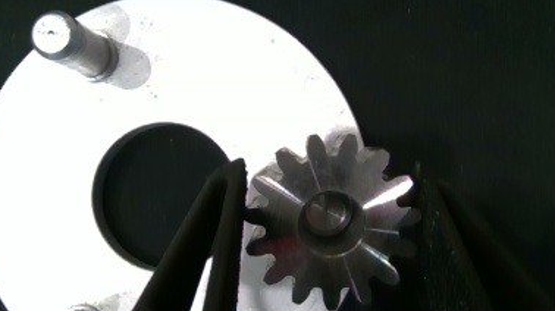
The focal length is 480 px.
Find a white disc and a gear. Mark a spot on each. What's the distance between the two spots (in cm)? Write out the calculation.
White disc: pixel (218, 74), depth ≈ 15.9 cm
Gear: pixel (332, 216), depth ≈ 12.4 cm
Gap in the image plane ≈ 5.7 cm
Depth gap = 15.9 − 12.4 = 3.5 cm
Straight-line distance = √(gap in the image plane² + depth gap²) = √(5.7² + 3.5²) = 6.7 cm
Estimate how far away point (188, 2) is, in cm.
15.8
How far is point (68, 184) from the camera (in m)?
0.162
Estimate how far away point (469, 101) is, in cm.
16.1
